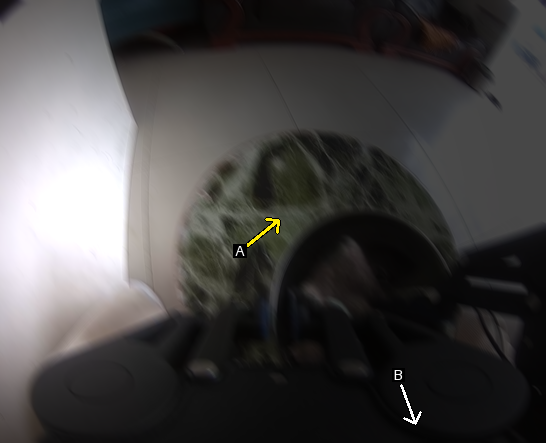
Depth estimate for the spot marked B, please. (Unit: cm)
about 3.8 cm
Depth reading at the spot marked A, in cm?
about 23.2 cm
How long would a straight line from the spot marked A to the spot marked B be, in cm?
about 20.3 cm
